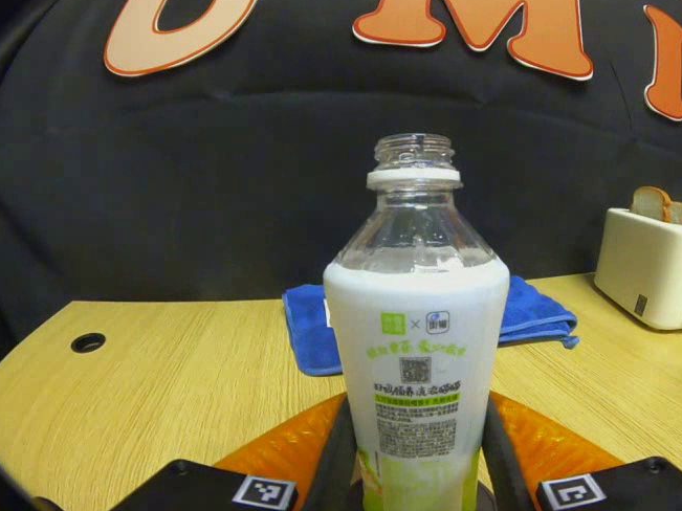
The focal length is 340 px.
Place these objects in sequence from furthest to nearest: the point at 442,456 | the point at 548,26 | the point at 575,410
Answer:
1. the point at 548,26
2. the point at 575,410
3. the point at 442,456

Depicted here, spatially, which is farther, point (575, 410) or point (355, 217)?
point (355, 217)

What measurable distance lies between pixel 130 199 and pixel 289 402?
15.12 inches

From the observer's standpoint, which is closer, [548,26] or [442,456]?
[442,456]

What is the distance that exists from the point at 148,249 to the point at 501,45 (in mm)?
621

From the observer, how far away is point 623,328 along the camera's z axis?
337 mm

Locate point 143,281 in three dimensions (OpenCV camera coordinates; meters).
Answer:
(-0.320, 0.043, 0.466)

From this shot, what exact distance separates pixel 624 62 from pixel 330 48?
1.724 feet

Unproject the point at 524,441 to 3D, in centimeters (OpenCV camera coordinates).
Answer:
(5.9, 7.4, 8.6)

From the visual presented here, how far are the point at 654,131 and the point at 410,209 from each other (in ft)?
2.310

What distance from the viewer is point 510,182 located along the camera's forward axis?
1.456 ft

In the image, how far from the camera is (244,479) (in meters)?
0.072

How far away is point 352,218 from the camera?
0.452 meters

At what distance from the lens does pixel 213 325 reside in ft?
1.421

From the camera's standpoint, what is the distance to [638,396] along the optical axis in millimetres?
204

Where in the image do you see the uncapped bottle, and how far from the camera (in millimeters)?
(416,347), 88 millimeters

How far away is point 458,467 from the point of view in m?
0.101

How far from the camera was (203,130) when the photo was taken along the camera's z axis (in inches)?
15.56
